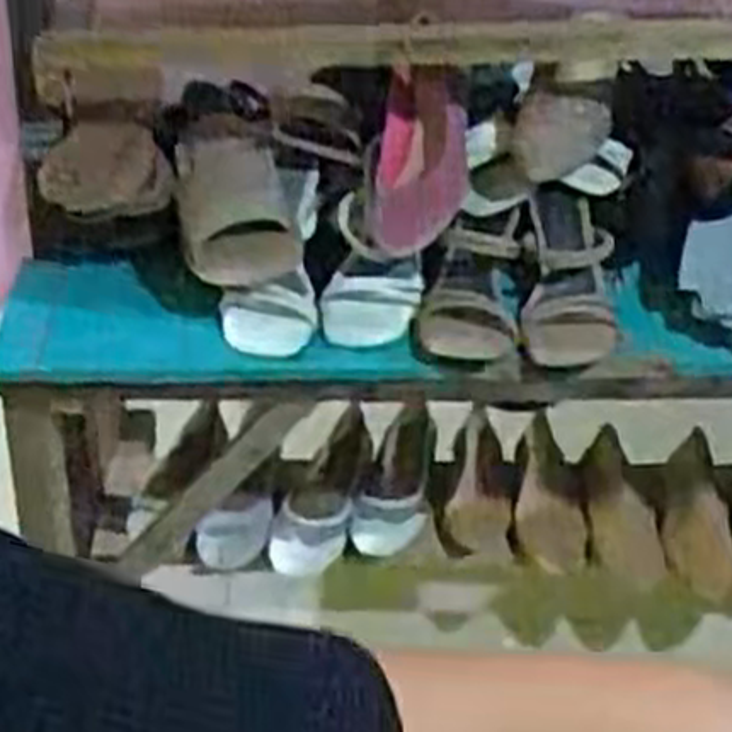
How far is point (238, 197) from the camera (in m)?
1.244
